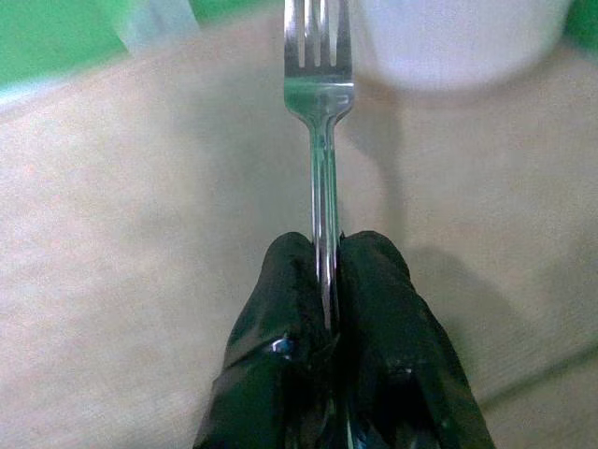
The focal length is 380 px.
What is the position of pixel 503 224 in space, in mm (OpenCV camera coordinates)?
(72, 2, 133)

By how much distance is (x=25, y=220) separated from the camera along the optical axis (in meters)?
0.163

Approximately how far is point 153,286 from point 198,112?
88 mm

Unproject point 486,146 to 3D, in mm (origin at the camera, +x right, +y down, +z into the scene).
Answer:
(75, -29, 151)

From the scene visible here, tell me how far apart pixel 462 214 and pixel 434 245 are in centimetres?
1.7

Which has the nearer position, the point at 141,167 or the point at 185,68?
the point at 141,167

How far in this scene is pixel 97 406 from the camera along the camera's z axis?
0.120 meters

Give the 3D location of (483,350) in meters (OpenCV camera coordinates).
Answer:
(0.055, 0.039, 0.113)

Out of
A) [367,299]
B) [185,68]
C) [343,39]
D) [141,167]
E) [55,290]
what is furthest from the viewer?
[185,68]

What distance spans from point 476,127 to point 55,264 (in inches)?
7.04

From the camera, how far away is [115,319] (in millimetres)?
134

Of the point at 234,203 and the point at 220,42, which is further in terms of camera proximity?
the point at 220,42

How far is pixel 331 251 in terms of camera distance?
0.290 ft

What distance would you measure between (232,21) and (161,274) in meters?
0.141

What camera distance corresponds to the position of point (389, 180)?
149 millimetres

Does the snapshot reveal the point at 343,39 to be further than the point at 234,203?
No

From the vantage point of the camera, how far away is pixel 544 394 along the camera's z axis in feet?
0.348

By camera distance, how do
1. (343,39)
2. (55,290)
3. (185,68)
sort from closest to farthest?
1. (343,39)
2. (55,290)
3. (185,68)

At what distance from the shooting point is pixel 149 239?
150 mm

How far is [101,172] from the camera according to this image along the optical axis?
172 mm

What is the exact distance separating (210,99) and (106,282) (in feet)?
0.322

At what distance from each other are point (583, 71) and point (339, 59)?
116 millimetres

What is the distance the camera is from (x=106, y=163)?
0.174 m
